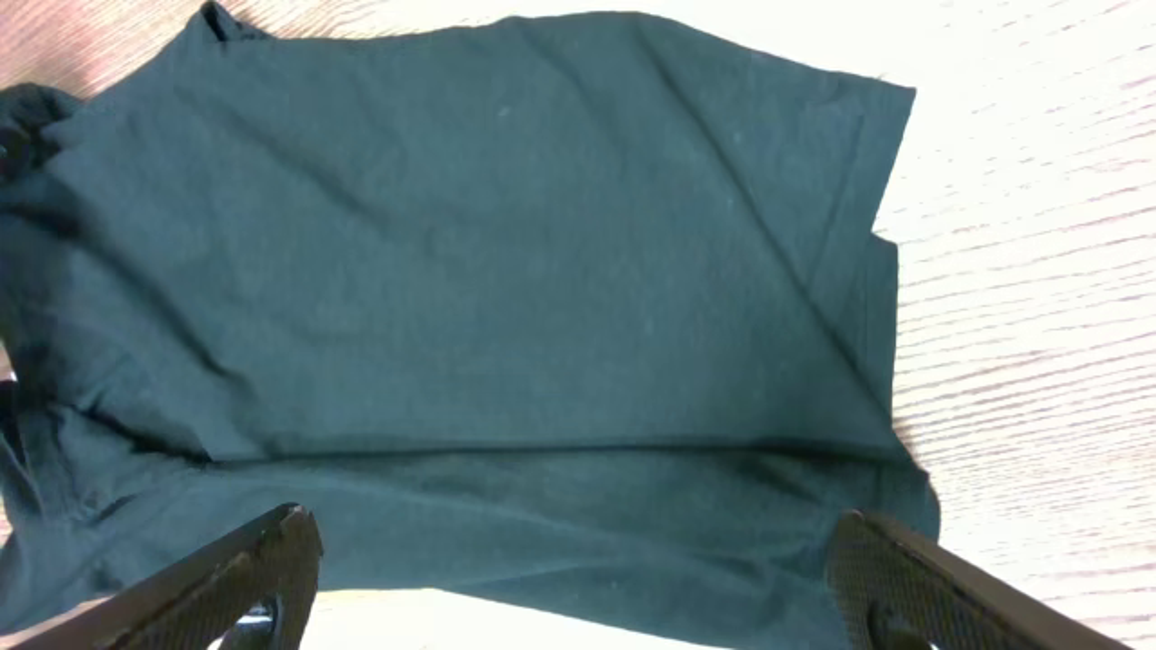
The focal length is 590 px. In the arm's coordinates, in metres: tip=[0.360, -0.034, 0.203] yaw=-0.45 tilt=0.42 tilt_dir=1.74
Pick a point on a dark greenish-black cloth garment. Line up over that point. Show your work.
Dark greenish-black cloth garment: pixel (447, 282)
Spot straight below the gripper: (680, 354)
Error right in the picture ≈ -0.131 m
Error up in the picture ≈ 0.035 m
Picture right, in the arm's axes = (cos(yaw), sin(yaw)) = (cos(-0.45), sin(-0.45)) = (0.900, -0.435)
Picture up, in the arm's axes = (-sin(yaw), cos(yaw)) = (0.435, 0.900)
Move = error right × picture right + error up × picture up = -0.131 × (0.900, -0.435) + 0.035 × (0.435, 0.900) = (-0.103, 0.088) m
New position = tip + move = (0.360, -0.034) + (-0.103, 0.088) = (0.257, 0.054) m
Distance to move = √((-0.103)² + 0.088²) = 0.135 m
Already lined up (within 0.02 m)? 0.135 ≥ 0.02, so no
